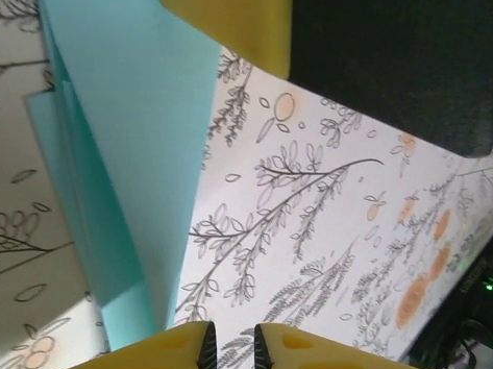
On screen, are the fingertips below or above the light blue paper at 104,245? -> below
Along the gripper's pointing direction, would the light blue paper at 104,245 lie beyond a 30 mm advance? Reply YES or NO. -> NO
